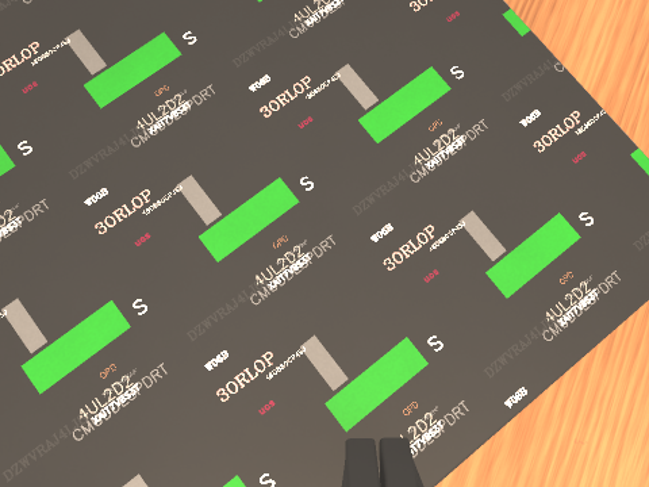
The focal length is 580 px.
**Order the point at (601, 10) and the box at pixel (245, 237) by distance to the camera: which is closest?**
the box at pixel (245, 237)

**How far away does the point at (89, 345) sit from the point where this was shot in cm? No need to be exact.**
roughly 15 cm

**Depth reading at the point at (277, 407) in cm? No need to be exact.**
roughly 15 cm

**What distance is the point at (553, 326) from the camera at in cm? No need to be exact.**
roughly 16 cm

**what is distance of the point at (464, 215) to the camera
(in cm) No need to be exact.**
roughly 16 cm

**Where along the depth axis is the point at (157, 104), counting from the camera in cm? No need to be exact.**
roughly 17 cm

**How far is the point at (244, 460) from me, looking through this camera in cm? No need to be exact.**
roughly 15 cm

